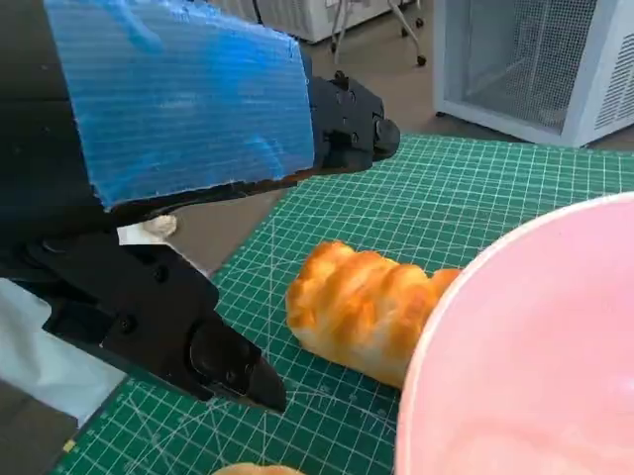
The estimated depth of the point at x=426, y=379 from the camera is 106mm.
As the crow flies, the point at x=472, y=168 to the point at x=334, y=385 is 208mm.
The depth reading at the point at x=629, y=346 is 156mm.
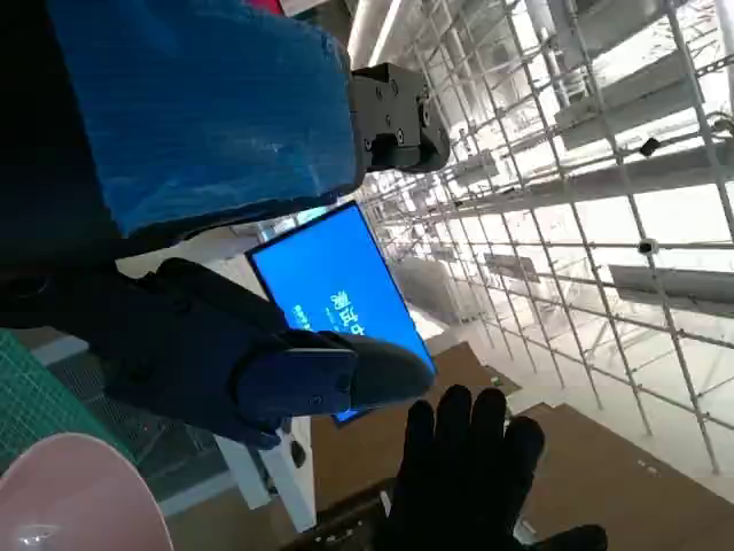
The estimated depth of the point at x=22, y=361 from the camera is 437mm.
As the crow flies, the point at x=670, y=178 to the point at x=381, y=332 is 2189mm.
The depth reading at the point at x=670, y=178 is 2525mm.
